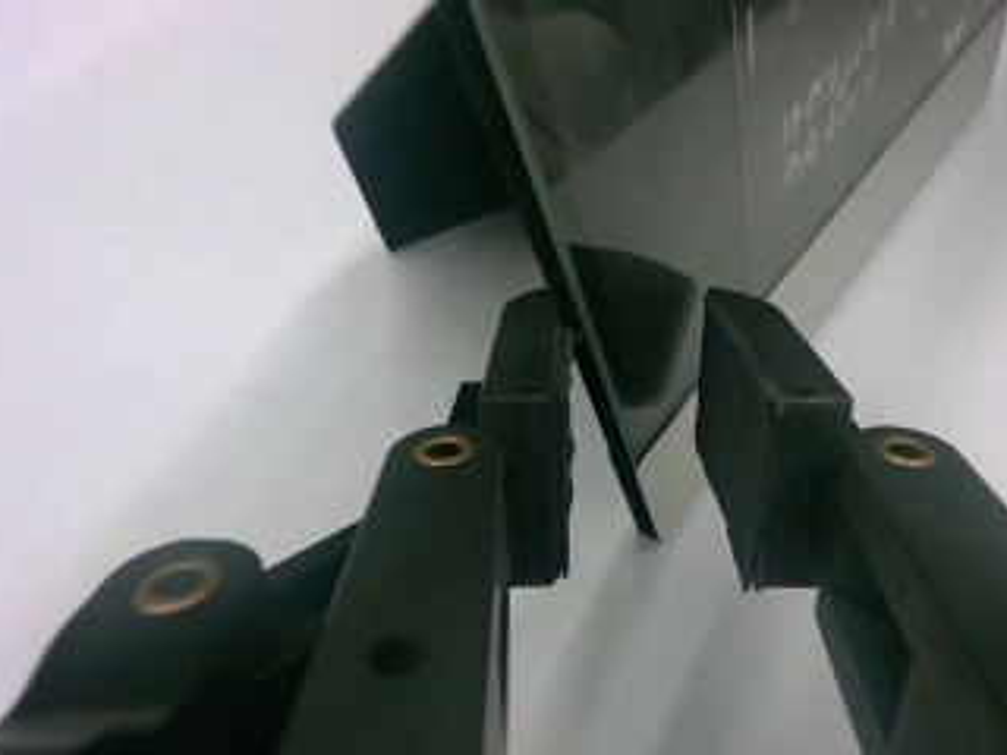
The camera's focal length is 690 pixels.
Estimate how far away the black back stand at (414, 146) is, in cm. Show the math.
Real size ≈ 4.1 cm
Opposite edges: (382, 64), (447, 228)
Apparent size = √((447 − 382)² + (228 − 64)²) = 176 px
Depth = focal length × real size / apparent size = 690 × 4.1 / 176 = 16.1 cm
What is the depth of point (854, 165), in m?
0.14
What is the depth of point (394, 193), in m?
0.16
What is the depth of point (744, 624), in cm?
12.3
